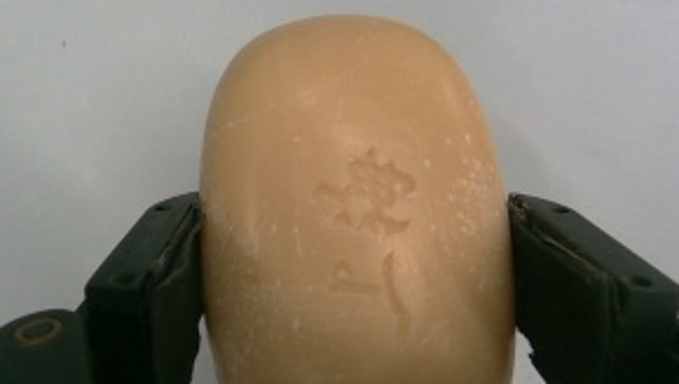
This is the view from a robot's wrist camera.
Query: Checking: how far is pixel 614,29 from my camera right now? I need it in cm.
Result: Roughly 21.2 centimetres.
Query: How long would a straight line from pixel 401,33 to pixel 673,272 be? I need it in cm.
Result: Roughly 16.1 centimetres.
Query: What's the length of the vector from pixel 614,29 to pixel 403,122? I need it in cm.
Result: Roughly 17.1 centimetres.
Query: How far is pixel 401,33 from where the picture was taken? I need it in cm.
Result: Roughly 9.6 centimetres.
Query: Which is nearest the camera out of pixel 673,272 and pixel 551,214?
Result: Pixel 551,214.
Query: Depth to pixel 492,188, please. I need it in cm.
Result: Roughly 8.9 centimetres.
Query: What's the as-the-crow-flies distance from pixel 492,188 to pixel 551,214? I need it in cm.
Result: Roughly 1.2 centimetres.
